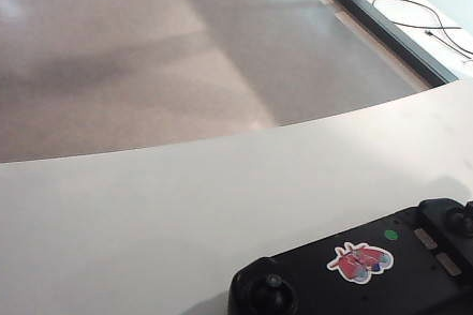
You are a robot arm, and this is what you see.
the red sticker physical width: 3.7 centimetres
